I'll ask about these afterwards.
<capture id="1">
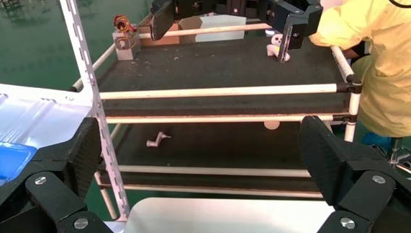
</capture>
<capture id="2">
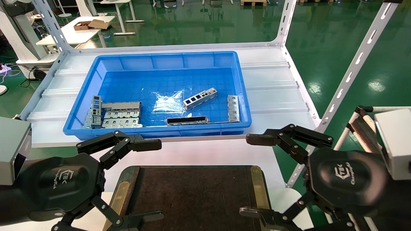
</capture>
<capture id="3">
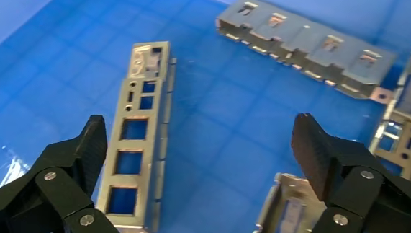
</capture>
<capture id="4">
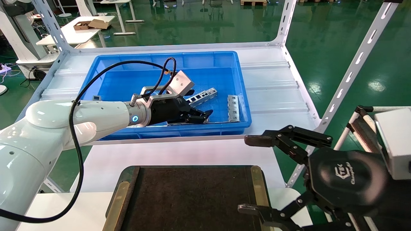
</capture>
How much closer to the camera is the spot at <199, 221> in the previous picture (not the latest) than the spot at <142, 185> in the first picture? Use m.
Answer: 1.15
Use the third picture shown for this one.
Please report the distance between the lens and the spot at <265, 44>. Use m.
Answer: 0.23
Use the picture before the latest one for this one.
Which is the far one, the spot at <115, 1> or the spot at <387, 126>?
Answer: spot at <115, 1>
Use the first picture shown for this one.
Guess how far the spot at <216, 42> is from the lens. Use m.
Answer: 1.76
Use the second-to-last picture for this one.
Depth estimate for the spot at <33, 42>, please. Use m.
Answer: 0.27
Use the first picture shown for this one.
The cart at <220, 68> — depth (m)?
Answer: 1.41
